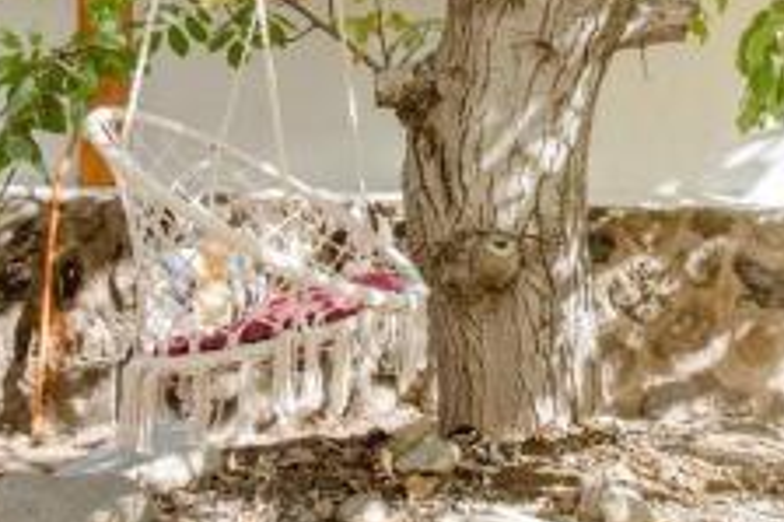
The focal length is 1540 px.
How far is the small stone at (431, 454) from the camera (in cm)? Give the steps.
Opposite edges: (395, 457), (461, 456)
True size ≈ 14.3 cm
Apparent size = √((461 − 395)² + (457 − 456)²) = 66 px
Depth = focal length × true size ÷ apparent size = 1540 × 14.3 ÷ 66 = 333.7 cm
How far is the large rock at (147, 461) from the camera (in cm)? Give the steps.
Opposite edges: (58, 475), (200, 431)
True size ≈ 33.3 cm
Apparent size = √((200 − 58)² + (475 − 431)²) = 149 px
Depth = focal length × true size ÷ apparent size = 1540 × 33.3 ÷ 149 = 344.2 cm
